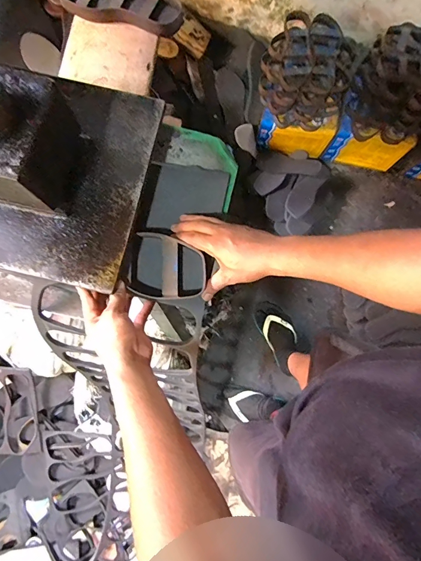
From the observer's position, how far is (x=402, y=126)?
1117mm

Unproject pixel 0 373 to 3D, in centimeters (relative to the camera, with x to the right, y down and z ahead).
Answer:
(-63.5, 27.9, 108.9)

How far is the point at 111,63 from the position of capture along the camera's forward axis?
0.652 meters

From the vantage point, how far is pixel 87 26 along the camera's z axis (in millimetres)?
657

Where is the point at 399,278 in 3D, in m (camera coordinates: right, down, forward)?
(0.195, -0.003, 0.384)

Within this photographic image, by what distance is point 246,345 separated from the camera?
132.2 cm

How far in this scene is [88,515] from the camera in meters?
1.159

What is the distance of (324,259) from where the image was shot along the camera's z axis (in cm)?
43.7

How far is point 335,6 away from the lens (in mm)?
988

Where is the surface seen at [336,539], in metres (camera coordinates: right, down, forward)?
(0.084, 0.174, 0.258)

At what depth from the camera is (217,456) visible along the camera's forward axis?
1.257 meters

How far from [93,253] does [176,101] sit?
0.852 metres

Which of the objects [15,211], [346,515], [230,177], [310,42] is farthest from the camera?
[310,42]

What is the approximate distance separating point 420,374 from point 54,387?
43.49 inches

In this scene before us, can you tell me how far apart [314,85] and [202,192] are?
0.682 meters

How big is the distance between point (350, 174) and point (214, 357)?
85.7 cm

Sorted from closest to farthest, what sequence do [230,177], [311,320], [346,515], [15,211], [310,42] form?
1. [346,515]
2. [15,211]
3. [230,177]
4. [310,42]
5. [311,320]

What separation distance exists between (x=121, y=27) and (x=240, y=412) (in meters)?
1.127

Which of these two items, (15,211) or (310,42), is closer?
(15,211)

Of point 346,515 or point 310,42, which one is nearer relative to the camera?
point 346,515

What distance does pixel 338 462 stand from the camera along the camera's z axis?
31.0 cm

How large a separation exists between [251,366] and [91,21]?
109.6 centimetres

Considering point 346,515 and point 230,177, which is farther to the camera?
point 230,177
